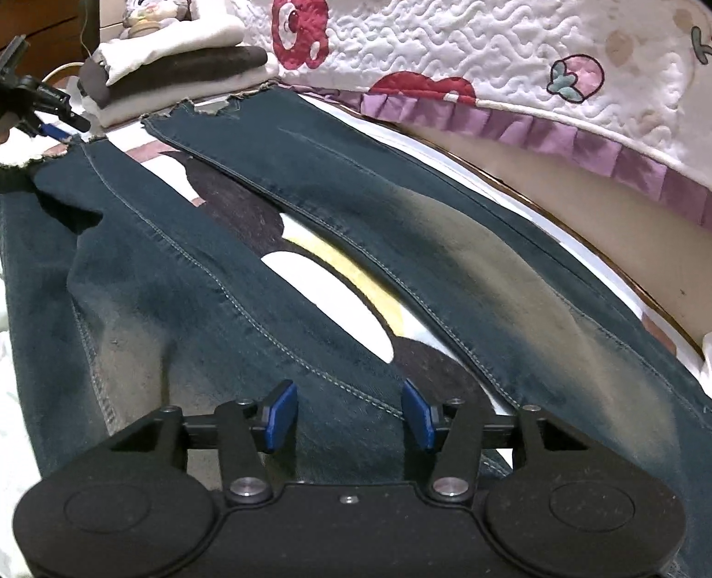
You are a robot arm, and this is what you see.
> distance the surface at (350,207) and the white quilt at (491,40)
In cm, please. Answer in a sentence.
The surface at (350,207) and the white quilt at (491,40) are 31.4 centimetres apart.
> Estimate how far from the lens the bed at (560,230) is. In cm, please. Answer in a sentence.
Along the camera's viewing axis, the bed at (560,230) is 37.2 centimetres out.
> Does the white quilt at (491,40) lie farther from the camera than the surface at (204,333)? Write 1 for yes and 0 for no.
1
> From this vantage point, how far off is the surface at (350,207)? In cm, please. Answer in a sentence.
From the lens, the surface at (350,207) is about 27.5 centimetres away.
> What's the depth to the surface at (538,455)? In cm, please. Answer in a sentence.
Measured from the camera, the surface at (538,455) is 6.2 centimetres away.
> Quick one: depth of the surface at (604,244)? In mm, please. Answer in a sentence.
From the lens, the surface at (604,244) is about 353 millimetres away.
